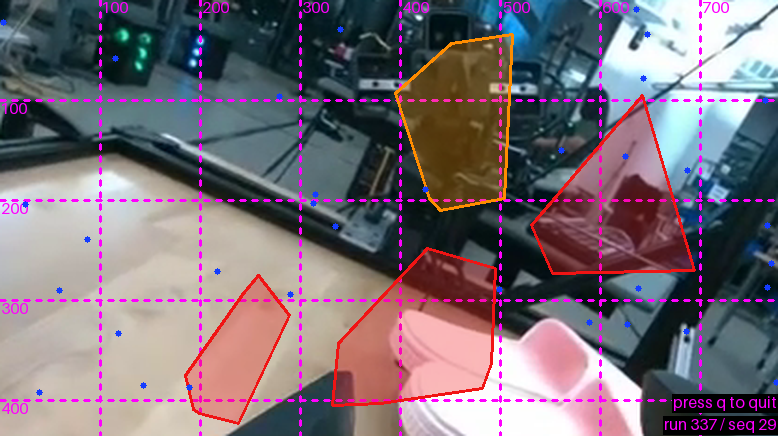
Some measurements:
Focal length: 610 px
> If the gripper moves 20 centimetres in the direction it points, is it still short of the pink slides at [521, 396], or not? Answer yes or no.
Yes
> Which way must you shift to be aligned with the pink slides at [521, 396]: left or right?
Right
